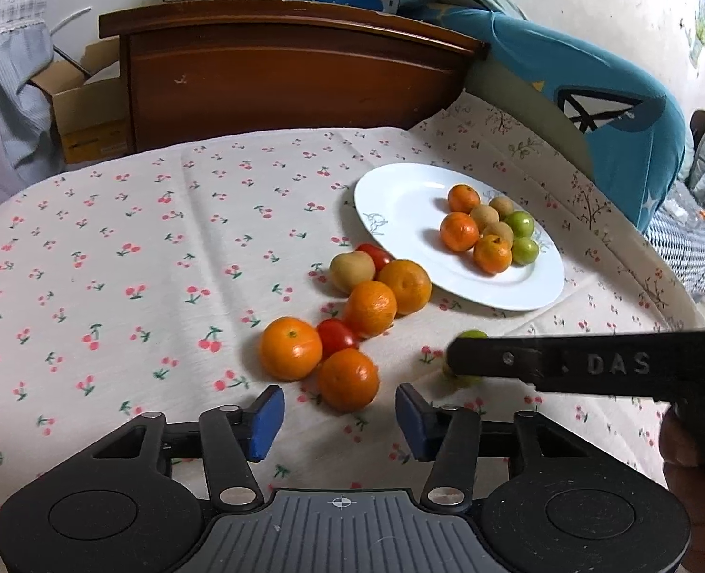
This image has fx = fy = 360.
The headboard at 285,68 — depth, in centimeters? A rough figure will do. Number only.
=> 36
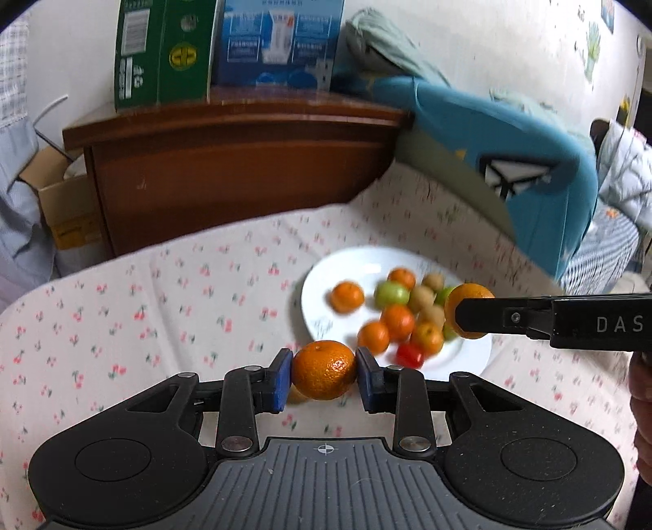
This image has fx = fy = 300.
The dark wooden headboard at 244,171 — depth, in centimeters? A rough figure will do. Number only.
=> 38
